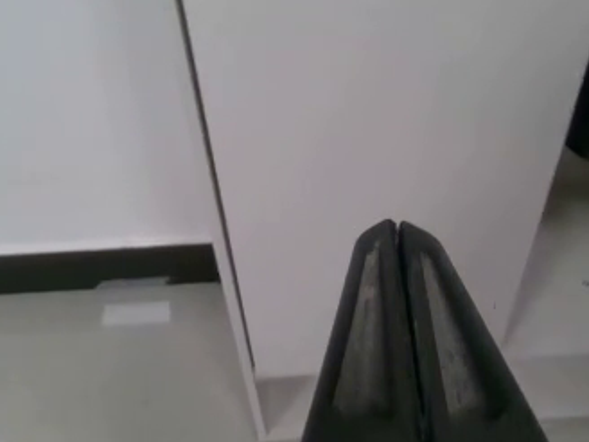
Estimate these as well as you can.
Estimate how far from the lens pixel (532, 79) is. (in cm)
35.8 cm
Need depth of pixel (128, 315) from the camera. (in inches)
32.4 in
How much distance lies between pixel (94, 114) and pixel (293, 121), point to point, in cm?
38.7 cm
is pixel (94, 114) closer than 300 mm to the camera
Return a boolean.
false
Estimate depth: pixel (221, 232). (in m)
0.426 m
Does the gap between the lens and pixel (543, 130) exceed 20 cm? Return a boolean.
true
